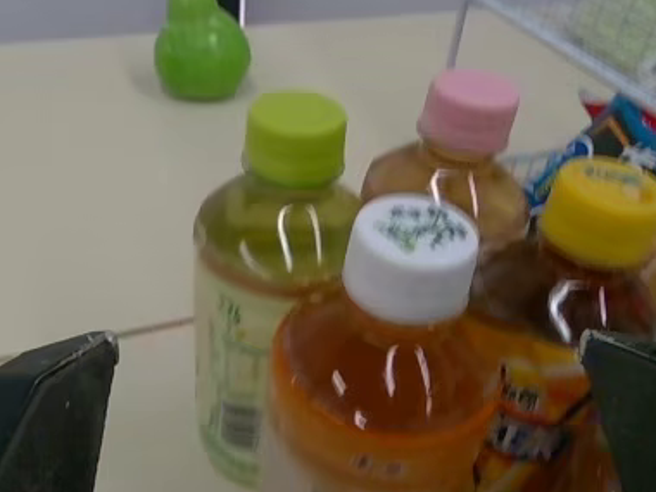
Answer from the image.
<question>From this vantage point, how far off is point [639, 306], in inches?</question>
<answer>About 7.5 inches.</answer>
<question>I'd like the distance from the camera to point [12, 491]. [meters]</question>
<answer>I'd estimate 0.063 meters.</answer>
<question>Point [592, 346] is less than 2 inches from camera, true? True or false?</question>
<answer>false</answer>
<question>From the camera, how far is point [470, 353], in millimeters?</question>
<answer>Its depth is about 173 millimeters.</answer>
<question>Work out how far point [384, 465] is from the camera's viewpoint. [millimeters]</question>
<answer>That's 163 millimeters.</answer>
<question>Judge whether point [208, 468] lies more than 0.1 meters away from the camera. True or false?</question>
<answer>true</answer>
